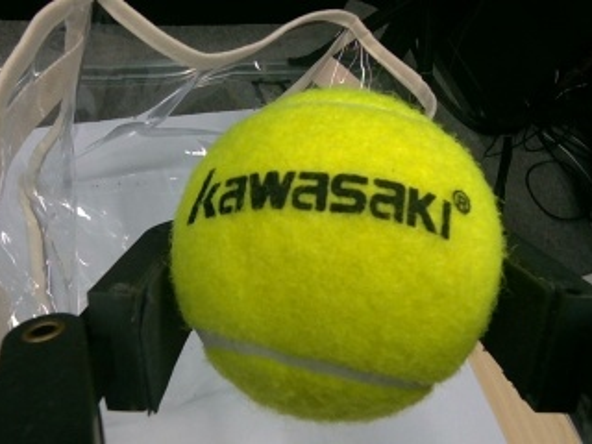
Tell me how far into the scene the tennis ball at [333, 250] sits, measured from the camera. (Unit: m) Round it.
0.06
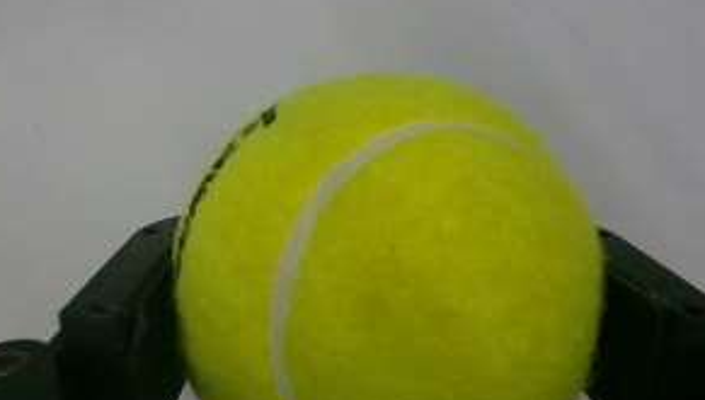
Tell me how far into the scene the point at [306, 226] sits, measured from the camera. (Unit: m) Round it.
0.06
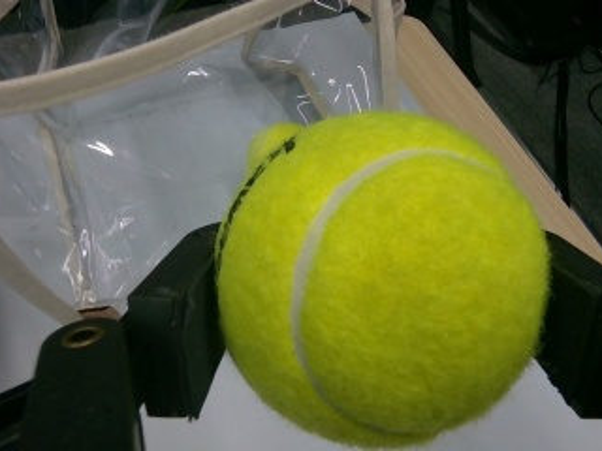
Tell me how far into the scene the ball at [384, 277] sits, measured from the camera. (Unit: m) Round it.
0.06
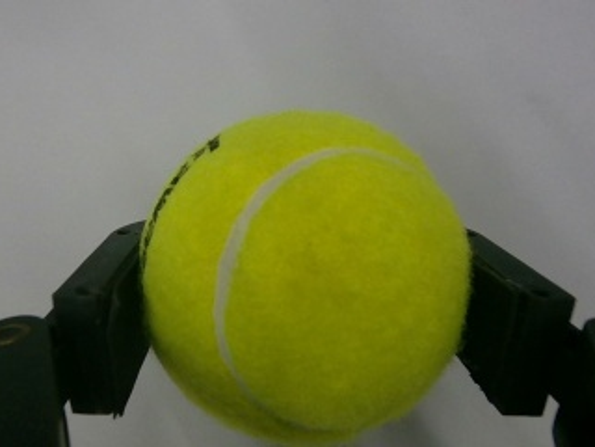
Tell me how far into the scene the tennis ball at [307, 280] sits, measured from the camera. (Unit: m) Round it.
0.06
